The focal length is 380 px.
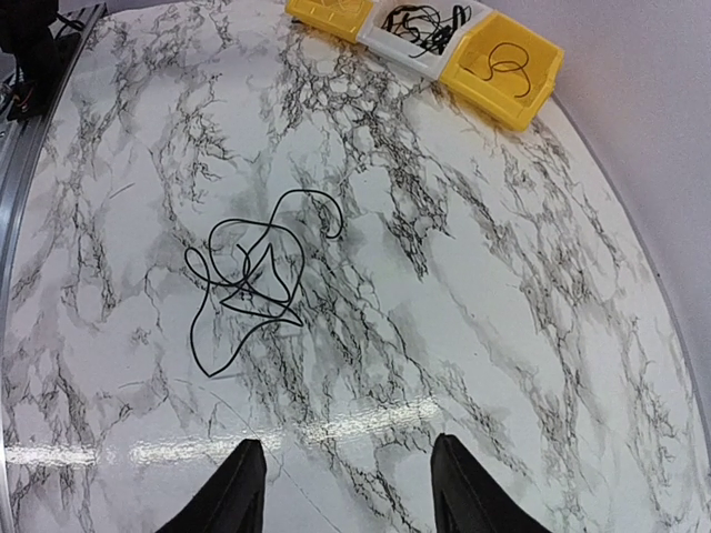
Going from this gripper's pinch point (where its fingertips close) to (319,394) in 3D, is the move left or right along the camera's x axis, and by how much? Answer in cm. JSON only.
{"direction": "left", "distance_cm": 2.1}

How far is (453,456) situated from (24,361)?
340 millimetres

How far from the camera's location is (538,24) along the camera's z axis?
0.51m

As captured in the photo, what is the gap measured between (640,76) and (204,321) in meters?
0.58

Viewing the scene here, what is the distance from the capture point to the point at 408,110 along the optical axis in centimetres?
42.1

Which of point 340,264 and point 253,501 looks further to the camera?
point 340,264

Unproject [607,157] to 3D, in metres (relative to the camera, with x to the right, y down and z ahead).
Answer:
(0.375, -0.154, 0.449)

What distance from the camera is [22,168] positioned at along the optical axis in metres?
0.32

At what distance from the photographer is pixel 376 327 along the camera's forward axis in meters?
0.30

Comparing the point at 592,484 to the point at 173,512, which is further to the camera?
the point at 592,484

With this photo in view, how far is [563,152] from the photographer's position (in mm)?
437

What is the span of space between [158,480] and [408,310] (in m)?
0.24

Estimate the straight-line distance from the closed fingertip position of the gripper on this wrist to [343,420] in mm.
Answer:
181

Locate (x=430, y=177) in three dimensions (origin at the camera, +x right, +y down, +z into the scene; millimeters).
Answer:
(86, -88, 377)

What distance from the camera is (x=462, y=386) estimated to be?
0.939 ft

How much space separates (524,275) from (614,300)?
4.88 inches

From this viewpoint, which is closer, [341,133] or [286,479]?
[286,479]

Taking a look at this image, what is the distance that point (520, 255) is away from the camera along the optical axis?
1.150 ft

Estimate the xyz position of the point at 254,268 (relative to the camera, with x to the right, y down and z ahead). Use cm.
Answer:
(-7.1, 0.3, 29.5)

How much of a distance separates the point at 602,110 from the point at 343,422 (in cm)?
53.2

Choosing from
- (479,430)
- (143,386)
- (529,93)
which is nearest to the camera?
(143,386)

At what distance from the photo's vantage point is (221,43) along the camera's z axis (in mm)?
445

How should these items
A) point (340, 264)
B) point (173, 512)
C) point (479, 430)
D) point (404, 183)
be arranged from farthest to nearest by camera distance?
point (404, 183)
point (340, 264)
point (479, 430)
point (173, 512)

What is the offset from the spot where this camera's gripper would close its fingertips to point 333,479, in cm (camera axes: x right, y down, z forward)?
(-1.0, 10.1, 15.0)

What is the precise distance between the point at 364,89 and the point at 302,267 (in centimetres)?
24.9

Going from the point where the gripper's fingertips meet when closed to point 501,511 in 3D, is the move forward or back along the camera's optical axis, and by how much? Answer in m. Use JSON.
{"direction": "back", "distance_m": 0.036}

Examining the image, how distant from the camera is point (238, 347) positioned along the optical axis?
0.28m
